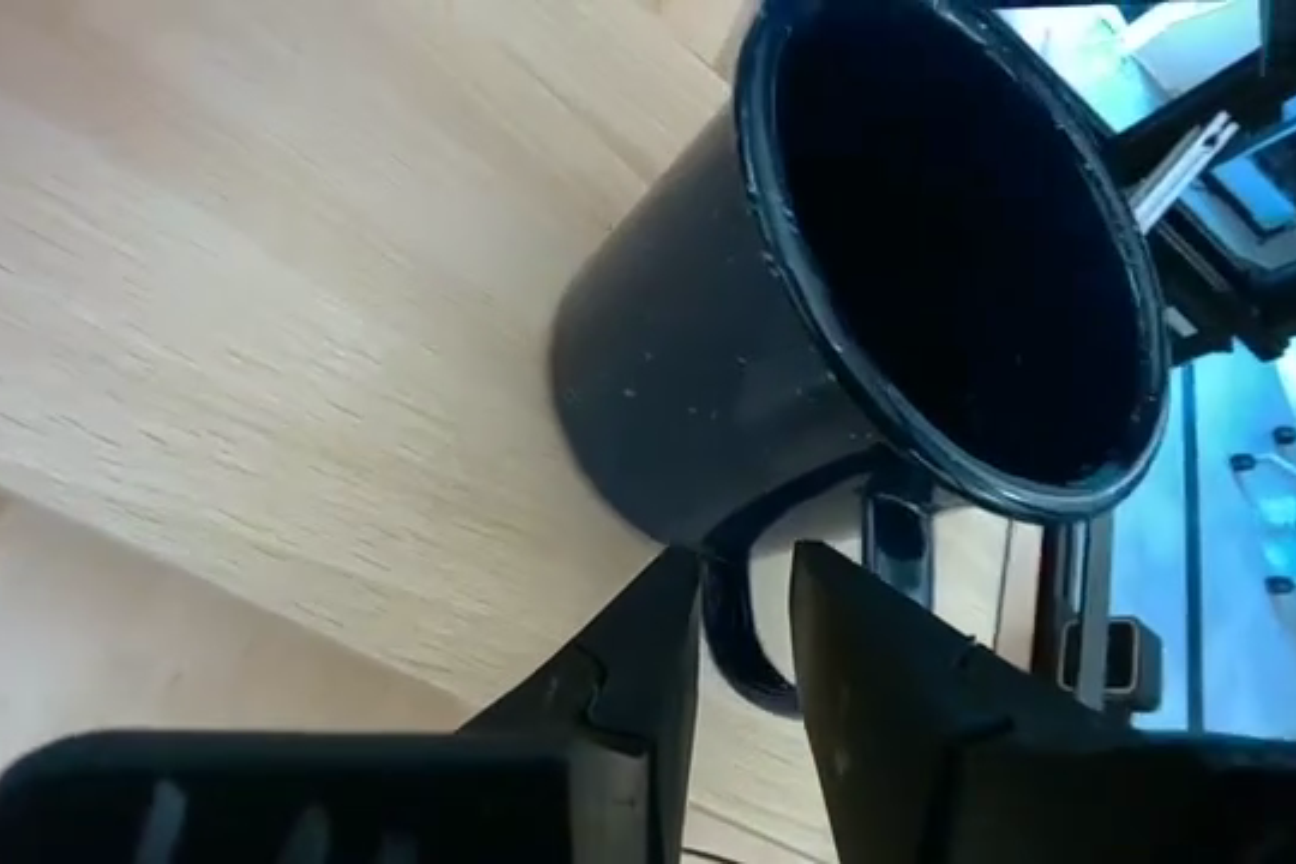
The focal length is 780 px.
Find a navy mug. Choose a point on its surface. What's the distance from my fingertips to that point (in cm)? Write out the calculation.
Where the fingertips would meet: pixel (729, 576), depth: about 11.0 cm
Navy mug: pixel (764, 385), depth: about 11.9 cm
Forward = object depth - fingertip depth = 11.9 - 11.0 = 0.9 cm
Right of the fingertips: about 0.6 cm
Down from the fingertips: about -2.8 cm
Total distance = sqrt(forward^2 + right^2 + down^2) = sqrt(0.9^2 + 0.6^2 + (-2.8)^2) = 3.0 cm
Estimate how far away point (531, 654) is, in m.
0.162
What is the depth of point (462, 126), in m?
0.188
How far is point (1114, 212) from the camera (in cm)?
15.6
